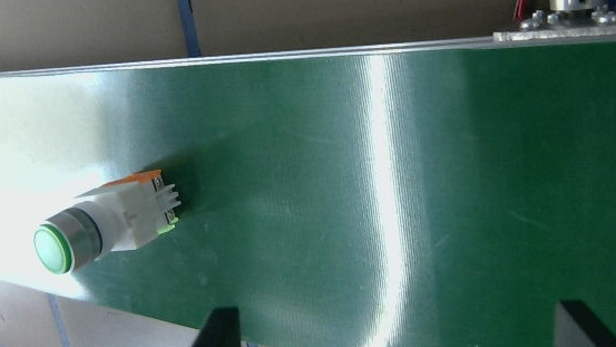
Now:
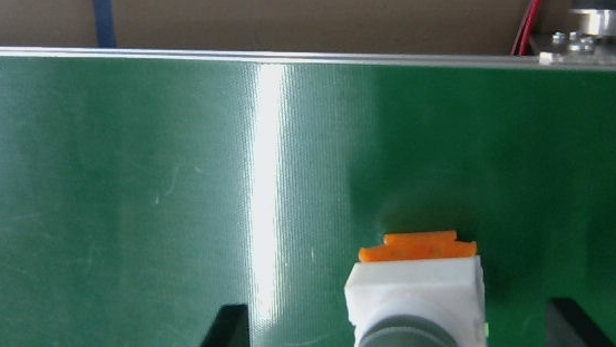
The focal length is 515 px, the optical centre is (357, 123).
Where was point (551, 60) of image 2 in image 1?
[500, 39]
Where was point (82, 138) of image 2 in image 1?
[172, 128]
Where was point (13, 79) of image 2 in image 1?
[123, 87]
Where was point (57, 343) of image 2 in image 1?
[170, 284]
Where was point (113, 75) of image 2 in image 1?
[186, 78]
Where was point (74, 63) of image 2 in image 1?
[160, 72]
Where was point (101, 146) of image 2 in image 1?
[185, 133]
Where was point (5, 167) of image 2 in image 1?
[124, 153]
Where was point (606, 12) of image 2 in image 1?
out of view
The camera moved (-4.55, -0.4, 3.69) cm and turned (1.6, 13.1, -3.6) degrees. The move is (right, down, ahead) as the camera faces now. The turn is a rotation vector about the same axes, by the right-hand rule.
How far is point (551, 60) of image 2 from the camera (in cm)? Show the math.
Same point in image 1: (500, 39)
Lens distortion: small
Corrected for the turn = (500, 39) rotated by (-1.6, -13.1, 3.6) degrees = (383, 62)
Shift in x = 383 - 551 = -168 px
Pixels from centre = 383 - 357 = 26 px
Depth = (focal length × move right - pixels from centre × move ahead) / shift = (515 × (-4.55) - 26 × 3.69) / (-168) = (-2343.25 - 95.94) / (-168) = -2439.19 / (-168) = 14.5 cm
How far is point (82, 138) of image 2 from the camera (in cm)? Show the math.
Same point in image 1: (172, 128)
Lens distortion: small
Corrected for the turn = (172, 128) rotated by (-1.6, -13.1, 3.6) degrees = (24, 127)
Shift in x = 24 - 82 = -58 px
Pixels from centre = 24 - 357 = -333 px
Depth = (focal length × move right - pixels from centre × move ahead) / shift = (515 × (-4.55) - (-333) × 3.69) / (-58) = (-2343.25 - (-1228.77)) / (-58) = -1114.48 / (-58) = 19.2 cm
